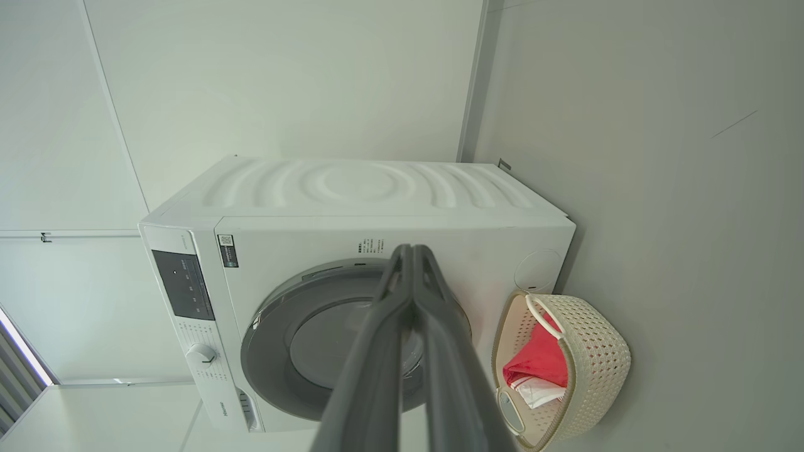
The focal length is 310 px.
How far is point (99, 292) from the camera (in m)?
1.127
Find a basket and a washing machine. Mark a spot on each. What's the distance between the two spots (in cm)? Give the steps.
Basket: pixel (593, 344), depth ≈ 47.6 cm
Washing machine: pixel (274, 237), depth ≈ 52.0 cm
Gap across the image ≈ 54.2 cm
Depth gap = 52.0 − 47.6 = 4.4 cm
Distance = √(gap across the image² + depth gap²) = √(54.2² + 4.4²) = 54.4 cm
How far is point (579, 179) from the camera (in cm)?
63.6
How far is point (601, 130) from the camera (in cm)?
56.2
